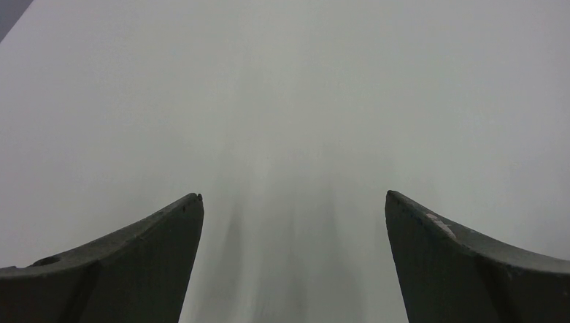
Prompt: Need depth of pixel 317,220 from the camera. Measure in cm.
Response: 20.6 centimeters.

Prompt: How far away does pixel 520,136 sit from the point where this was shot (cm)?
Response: 23.2 centimeters.

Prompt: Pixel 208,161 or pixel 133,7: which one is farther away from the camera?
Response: Pixel 133,7.

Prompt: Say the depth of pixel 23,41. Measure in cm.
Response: 27.7 centimeters.

